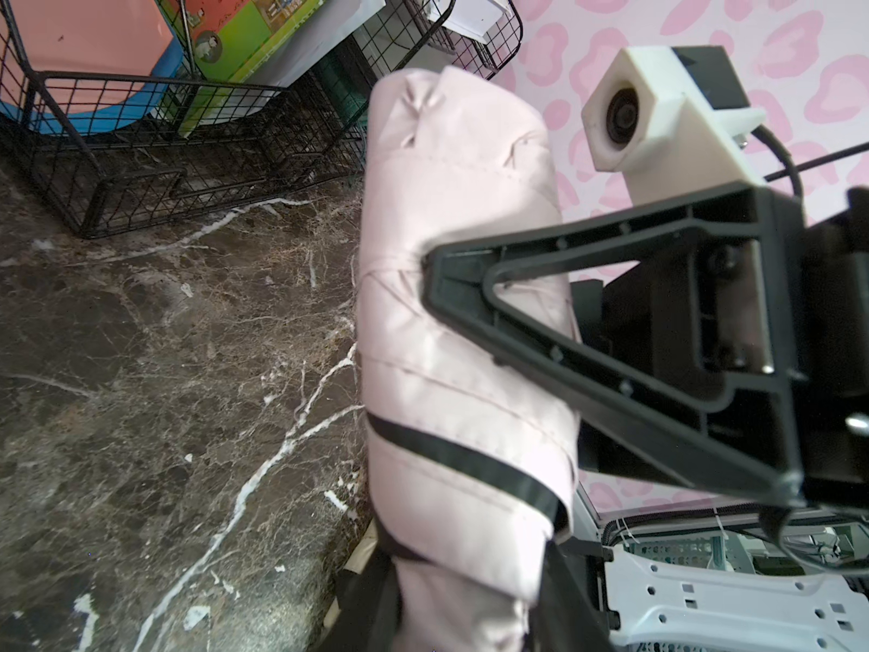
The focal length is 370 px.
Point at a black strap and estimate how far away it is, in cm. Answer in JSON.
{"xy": [465, 463], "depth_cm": 7.3}
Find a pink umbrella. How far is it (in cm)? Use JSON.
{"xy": [454, 361], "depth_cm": 7.8}
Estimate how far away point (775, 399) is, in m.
0.073
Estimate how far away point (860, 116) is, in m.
0.396
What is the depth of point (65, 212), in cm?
24.0
